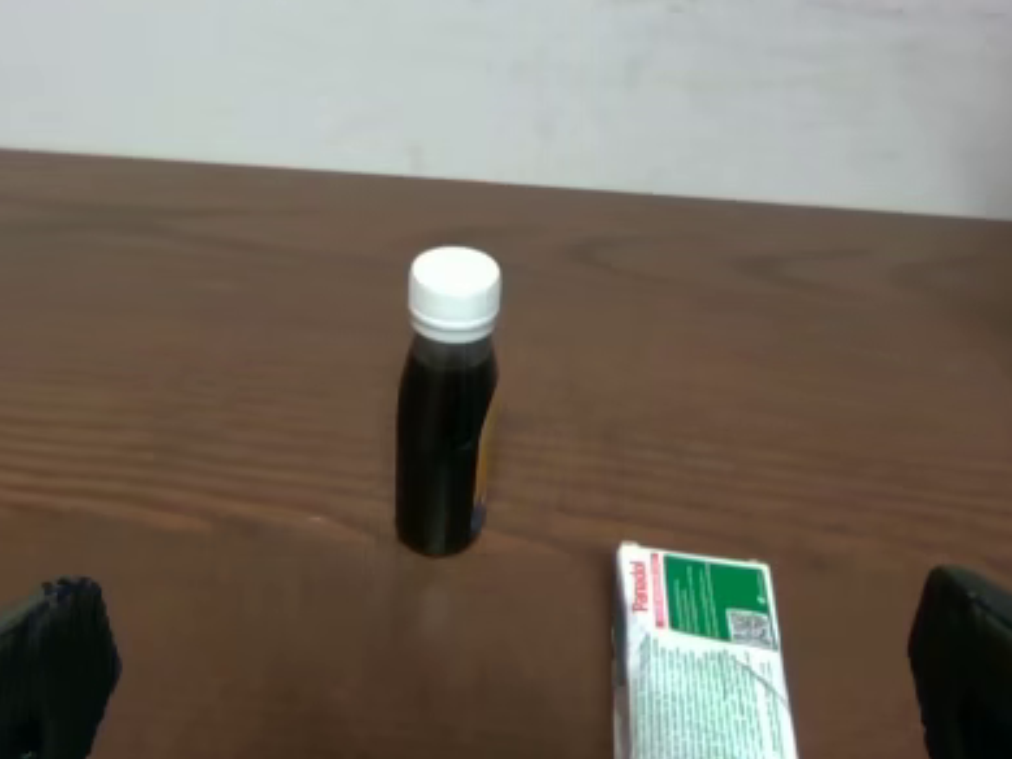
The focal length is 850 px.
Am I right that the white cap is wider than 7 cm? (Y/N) N
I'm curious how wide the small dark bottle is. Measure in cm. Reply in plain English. 3.2 cm, roughly.
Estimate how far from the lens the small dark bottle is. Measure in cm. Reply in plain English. About 28.0 cm.
